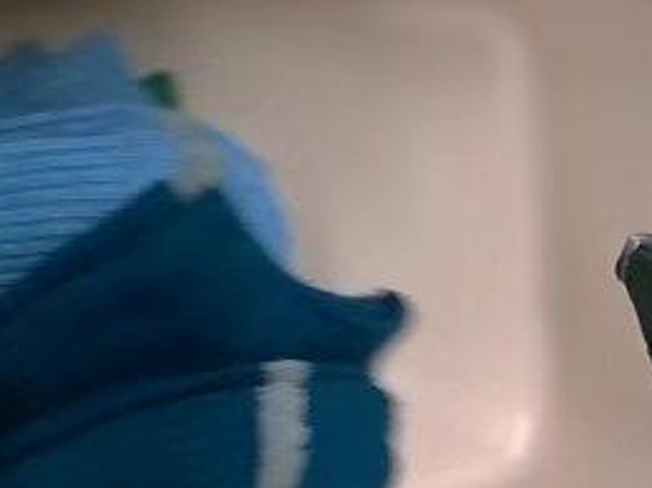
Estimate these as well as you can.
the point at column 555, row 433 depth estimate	0.311 meters
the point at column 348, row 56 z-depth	0.273 meters
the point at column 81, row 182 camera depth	0.187 meters
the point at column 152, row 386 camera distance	0.198 meters
